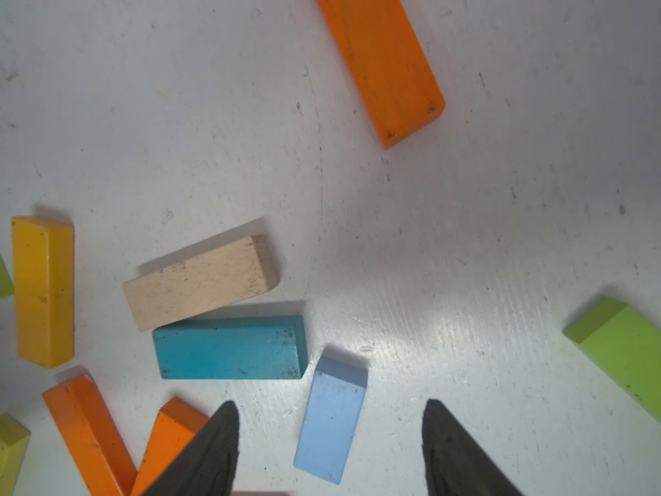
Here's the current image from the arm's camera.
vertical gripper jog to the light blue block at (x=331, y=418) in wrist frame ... Down: 46mm.
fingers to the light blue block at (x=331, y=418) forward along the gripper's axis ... 31mm.
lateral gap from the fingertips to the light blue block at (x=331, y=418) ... Right: 6mm.
